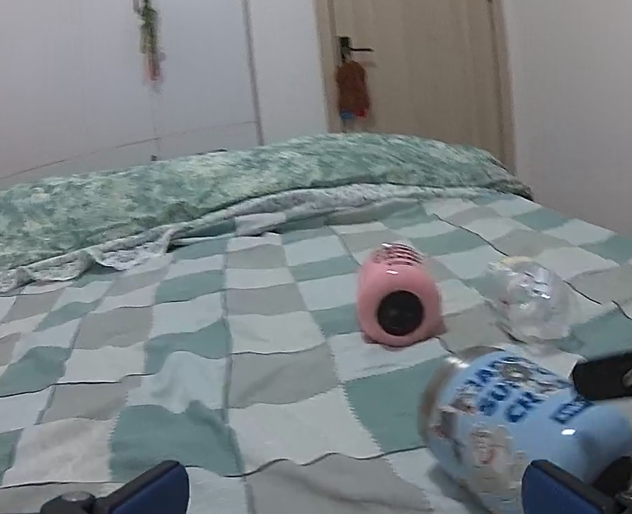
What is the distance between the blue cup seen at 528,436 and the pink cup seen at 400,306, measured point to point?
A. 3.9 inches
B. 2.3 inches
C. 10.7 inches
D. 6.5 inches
C
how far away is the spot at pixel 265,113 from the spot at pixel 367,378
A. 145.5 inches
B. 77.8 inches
B
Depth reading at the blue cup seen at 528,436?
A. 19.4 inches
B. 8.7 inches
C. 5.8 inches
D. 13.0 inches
B
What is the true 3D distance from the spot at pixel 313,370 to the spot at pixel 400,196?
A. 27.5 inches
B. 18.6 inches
A
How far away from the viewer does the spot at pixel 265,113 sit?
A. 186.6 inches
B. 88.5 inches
B
